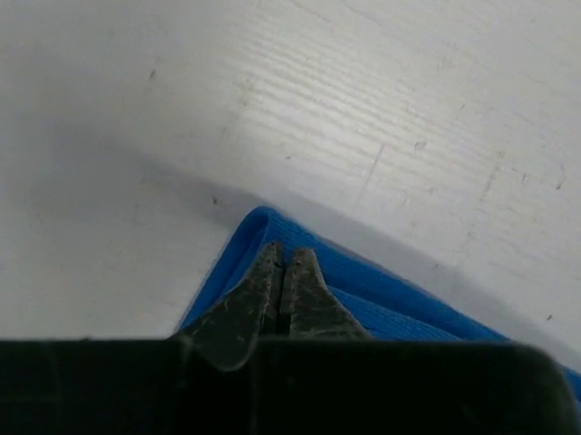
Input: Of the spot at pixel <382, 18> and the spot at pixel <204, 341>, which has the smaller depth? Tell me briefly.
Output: The nearer one is the spot at pixel <204, 341>.
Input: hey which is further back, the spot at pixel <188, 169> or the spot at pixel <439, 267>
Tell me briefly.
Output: The spot at pixel <439, 267>, by depth.
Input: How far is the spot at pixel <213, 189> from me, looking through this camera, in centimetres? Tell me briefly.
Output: The spot at pixel <213, 189> sits about 18.5 centimetres away.
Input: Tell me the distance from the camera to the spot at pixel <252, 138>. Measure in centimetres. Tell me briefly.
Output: That's 18.2 centimetres.
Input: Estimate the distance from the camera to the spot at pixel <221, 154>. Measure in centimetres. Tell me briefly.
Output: It's about 18.2 centimetres away.
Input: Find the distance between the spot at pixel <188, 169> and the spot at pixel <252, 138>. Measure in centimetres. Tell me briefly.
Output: Roughly 2.6 centimetres.
